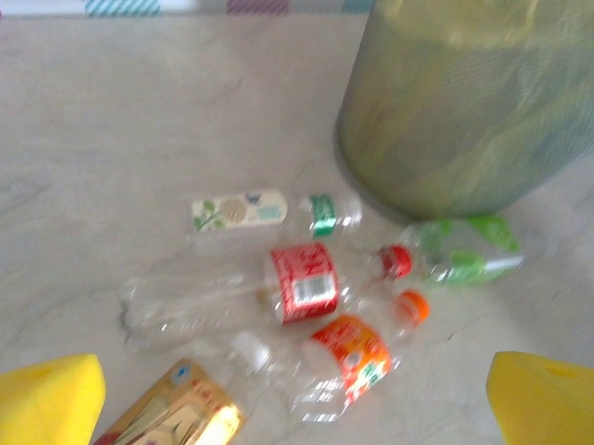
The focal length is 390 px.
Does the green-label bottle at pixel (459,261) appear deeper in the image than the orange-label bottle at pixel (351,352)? yes
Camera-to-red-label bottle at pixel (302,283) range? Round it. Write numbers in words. twelve inches
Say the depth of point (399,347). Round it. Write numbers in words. twelve inches
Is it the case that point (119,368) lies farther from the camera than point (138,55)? no
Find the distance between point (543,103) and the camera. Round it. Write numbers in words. ten inches
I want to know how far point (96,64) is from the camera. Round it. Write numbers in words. seventeen inches
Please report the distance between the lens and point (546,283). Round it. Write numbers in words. sixteen inches
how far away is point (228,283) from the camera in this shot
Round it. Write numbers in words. fourteen inches
